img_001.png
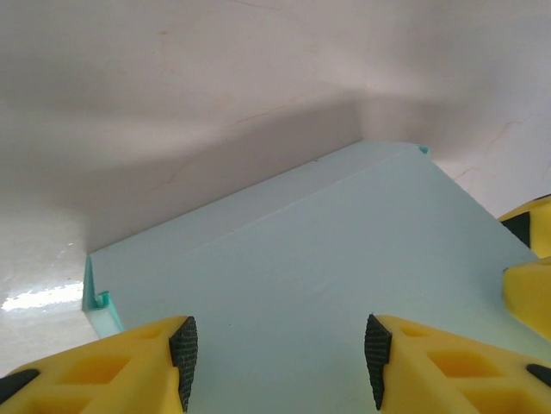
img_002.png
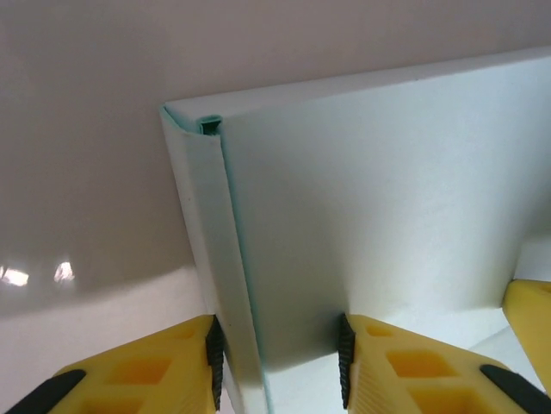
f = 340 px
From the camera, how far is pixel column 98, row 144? Pixel column 98, row 144 sits about 8.5 cm away.
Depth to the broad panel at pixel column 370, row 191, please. It's 8.5 cm away.
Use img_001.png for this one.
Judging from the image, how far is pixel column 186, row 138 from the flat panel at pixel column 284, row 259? Somewhere around 6.6 cm.
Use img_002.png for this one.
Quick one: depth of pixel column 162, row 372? Pixel column 162, row 372 sits about 7.0 cm away.
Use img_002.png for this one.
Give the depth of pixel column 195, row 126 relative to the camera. Roughly 6.5 cm.
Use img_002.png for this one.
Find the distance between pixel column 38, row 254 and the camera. It's about 8.8 cm away.
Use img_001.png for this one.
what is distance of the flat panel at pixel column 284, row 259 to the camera Estimated at 11.7 cm.
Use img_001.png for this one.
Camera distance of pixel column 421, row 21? 19.1 cm.
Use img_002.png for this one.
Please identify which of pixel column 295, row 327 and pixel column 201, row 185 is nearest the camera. Pixel column 201, row 185 is closer to the camera.
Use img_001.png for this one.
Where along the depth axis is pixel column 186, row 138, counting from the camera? Estimated at 14.1 cm.
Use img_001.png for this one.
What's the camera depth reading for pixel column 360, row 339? Depth: 10.3 cm.
